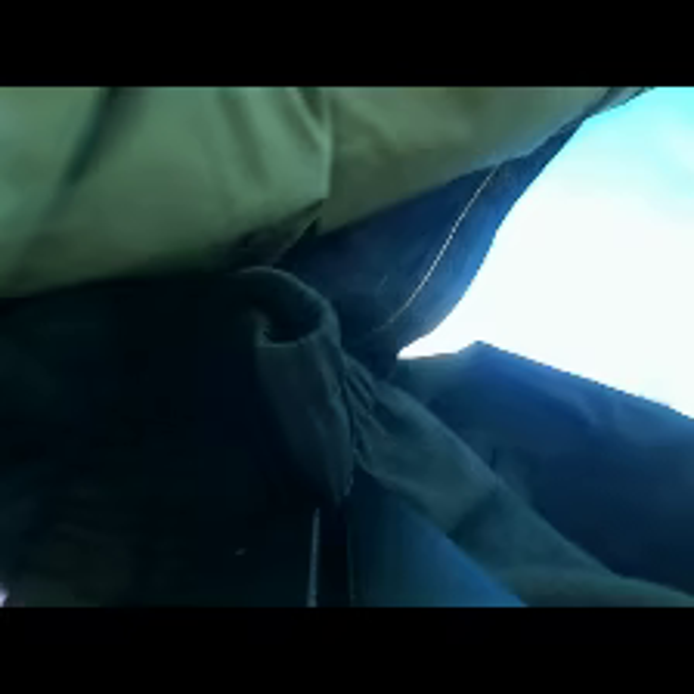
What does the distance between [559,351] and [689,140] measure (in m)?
0.106

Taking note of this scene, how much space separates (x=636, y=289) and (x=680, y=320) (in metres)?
0.023

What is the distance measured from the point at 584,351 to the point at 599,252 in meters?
0.042

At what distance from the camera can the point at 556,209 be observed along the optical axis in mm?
302

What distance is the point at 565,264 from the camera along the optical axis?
30.2cm

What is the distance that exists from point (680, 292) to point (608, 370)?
0.156 ft

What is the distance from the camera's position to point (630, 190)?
0.308 meters

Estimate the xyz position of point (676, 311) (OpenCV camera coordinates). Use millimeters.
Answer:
(147, -20, 310)

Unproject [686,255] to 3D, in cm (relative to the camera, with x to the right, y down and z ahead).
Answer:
(15.2, -4.4, 31.2)

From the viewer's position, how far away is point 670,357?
12.13 inches

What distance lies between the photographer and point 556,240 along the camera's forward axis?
0.989 ft

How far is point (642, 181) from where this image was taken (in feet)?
1.012

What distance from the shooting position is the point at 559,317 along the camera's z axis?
0.300m

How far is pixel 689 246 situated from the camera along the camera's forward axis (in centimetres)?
31.2

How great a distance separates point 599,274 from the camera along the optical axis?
0.305 m

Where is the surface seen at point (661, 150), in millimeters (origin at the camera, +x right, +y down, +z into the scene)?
(140, -87, 309)

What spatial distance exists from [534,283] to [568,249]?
0.070 ft

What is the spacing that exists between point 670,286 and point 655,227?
0.025 metres
